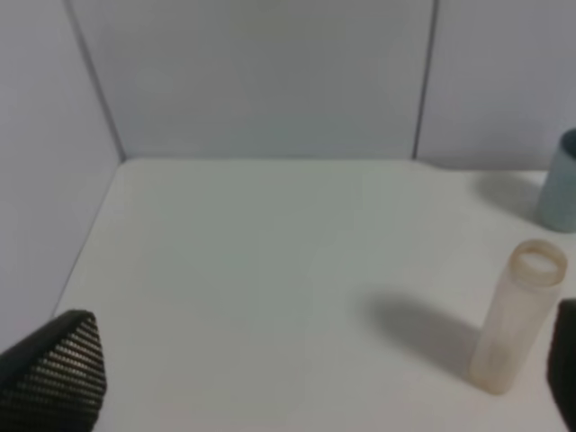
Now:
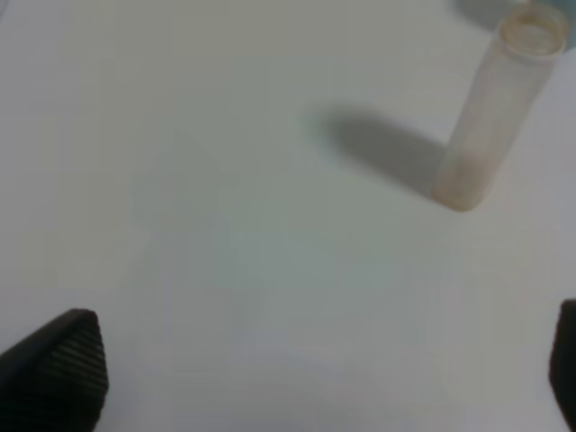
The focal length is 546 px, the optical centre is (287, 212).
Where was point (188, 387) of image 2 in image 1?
out of view
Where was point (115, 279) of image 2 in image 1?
out of view
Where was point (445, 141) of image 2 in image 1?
[480, 326]
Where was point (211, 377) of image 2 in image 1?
out of view
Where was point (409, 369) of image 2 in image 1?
out of view
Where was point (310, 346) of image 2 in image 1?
out of view
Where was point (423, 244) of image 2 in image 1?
out of view
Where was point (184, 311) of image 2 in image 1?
out of view
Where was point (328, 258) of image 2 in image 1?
out of view
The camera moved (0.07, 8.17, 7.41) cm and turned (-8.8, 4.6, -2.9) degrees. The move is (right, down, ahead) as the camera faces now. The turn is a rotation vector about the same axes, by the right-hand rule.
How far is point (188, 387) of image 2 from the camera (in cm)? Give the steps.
Match in image 1: out of view, so can't triangulate
Estimated depth ≈ 31.7 cm
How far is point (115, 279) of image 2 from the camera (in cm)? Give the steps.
Match in image 1: out of view, so can't triangulate
Estimated depth ≈ 35.3 cm
